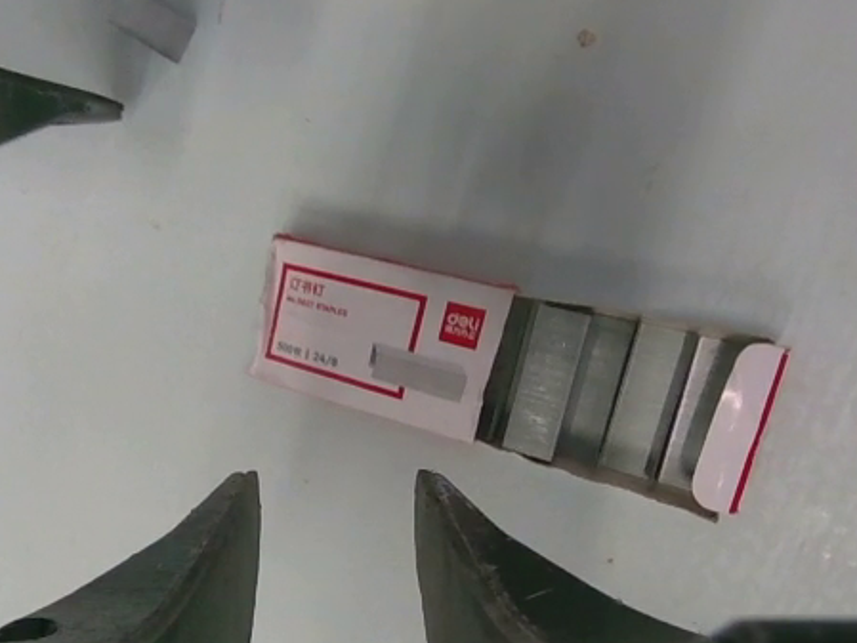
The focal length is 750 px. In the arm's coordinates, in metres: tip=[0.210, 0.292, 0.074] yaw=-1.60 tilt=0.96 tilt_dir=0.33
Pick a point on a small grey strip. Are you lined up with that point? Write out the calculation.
Small grey strip: pixel (432, 376)
Where the gripper would land if it went straight down: (426, 465)
Error right in the picture ~ 0.005 m
Error up in the picture ~ 0.023 m
Picture right, in the arm's axes = (cos(yaw), sin(yaw)) = (cos(-1.60), sin(-1.60)) = (-0.029, -1.000)
Picture up, in the arm's axes = (-sin(yaw), cos(yaw)) = (1.000, -0.029)
Move = error right * picture right + error up * picture up = 0.005 * (-0.029, -1.000) + 0.023 * (1.000, -0.029) = (0.023, -0.006) m
New position = tip + move = (0.210, 0.292) + (0.023, -0.006) = (0.233, 0.286) m
Distance to move = sqrt(0.023**2 + (-0.006)**2) = 0.024 m
Lined up (within 0.02 m)? 0.024 >= 0.02, so no
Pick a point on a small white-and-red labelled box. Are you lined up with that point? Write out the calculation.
Small white-and-red labelled box: pixel (651, 409)
Where the gripper would land if it went straight down: (426, 465)
Error right in the picture ~ 0.055 m
Error up in the picture ~ 0.015 m
Picture right, in the arm's axes = (cos(yaw), sin(yaw)) = (cos(-1.60), sin(-1.60)) = (-0.029, -1.000)
Picture up, in the arm's axes = (-sin(yaw), cos(yaw)) = (1.000, -0.029)
Move = error right * picture right + error up * picture up = 0.055 * (-0.029, -1.000) + 0.015 * (1.000, -0.029) = (0.013, -0.055) m
New position = tip + move = (0.210, 0.292) + (0.013, -0.055) = (0.223, 0.237) m
Distance to move = sqrt(0.013**2 + (-0.055)**2) = 0.057 m
Lined up (within 0.02 m)? 0.057 >= 0.02, so no
